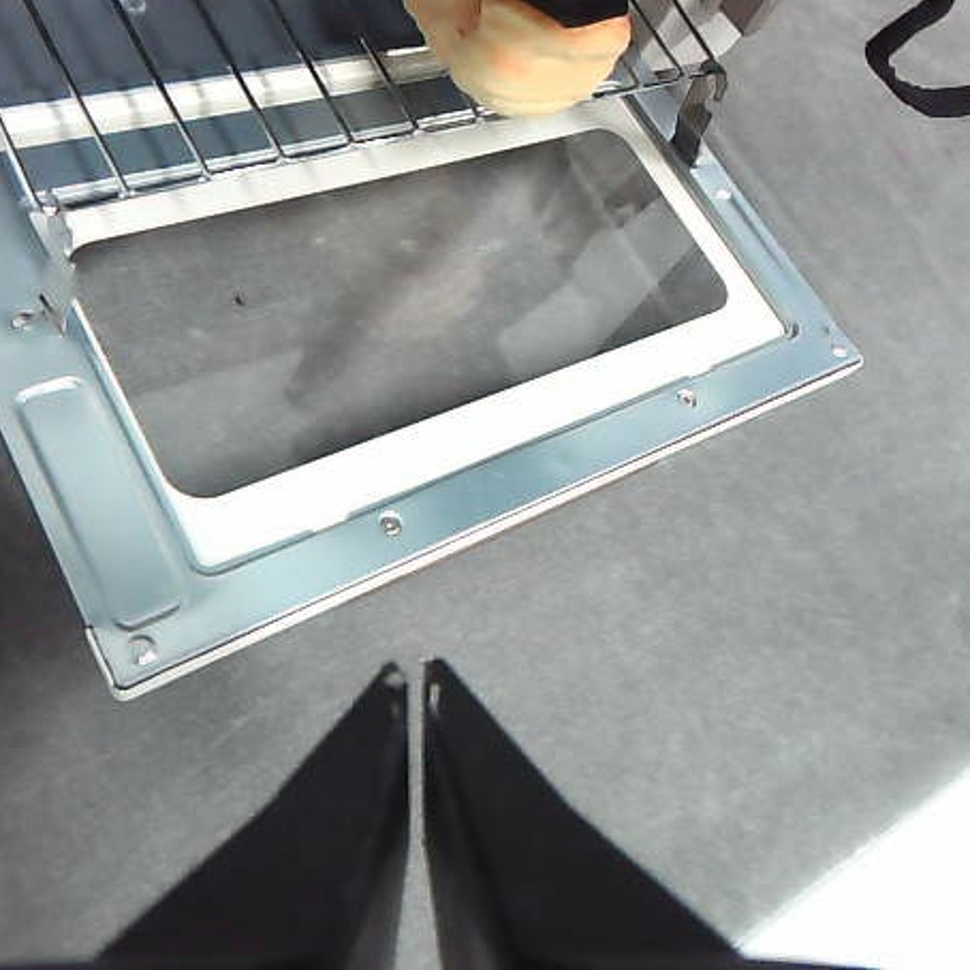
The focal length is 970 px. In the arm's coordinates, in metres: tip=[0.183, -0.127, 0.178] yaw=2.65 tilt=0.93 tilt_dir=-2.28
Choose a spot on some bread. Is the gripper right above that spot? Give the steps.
Bread: at (509, 52)
Where the gripper would land: (252, 849)
Offset right in the picture: about 0.045 m
Offset up in the picture: about 0.213 m
Picture right, in the arm's axes = (cos(yaw), sin(yaw)) = (cos(2.65), sin(2.65)) = (-0.882, 0.472)
Picture up, in the arm's axes = (-sin(yaw), cos(yaw)) = (-0.472, -0.882)
Move = offset right * picture right + offset up * picture up = 0.045 * (-0.882, 0.472) + 0.213 * (-0.472, -0.882) = (-0.140, -0.167) m
New position = tip + move = (0.183, -0.127) + (-0.140, -0.167) = (0.043, -0.294) m
Distance to move = sqrt((-0.140)^2 + (-0.167)^2) = 0.218 m
Lined up (within 0.02 m)? 0.218 >= 0.02, so no
